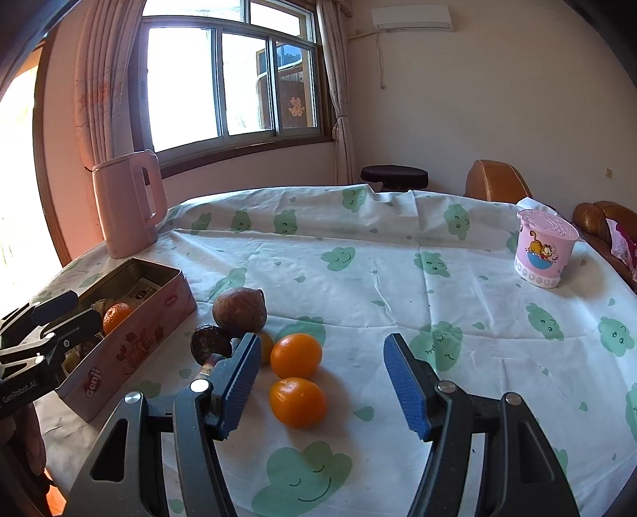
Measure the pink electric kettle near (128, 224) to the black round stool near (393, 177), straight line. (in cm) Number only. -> 186.1
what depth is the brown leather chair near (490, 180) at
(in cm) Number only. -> 96.6
